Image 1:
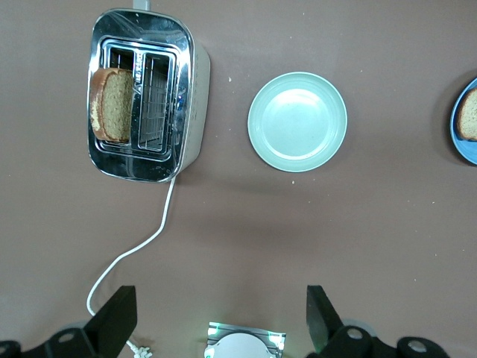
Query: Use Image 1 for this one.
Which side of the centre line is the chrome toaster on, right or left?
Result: Left
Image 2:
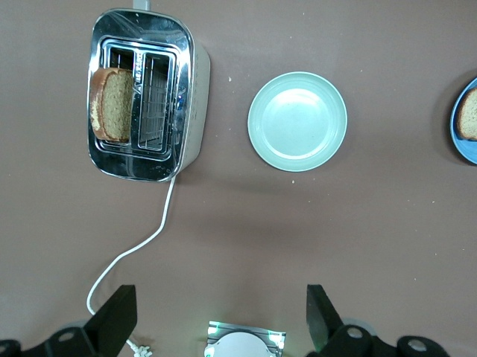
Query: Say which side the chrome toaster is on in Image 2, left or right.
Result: Left
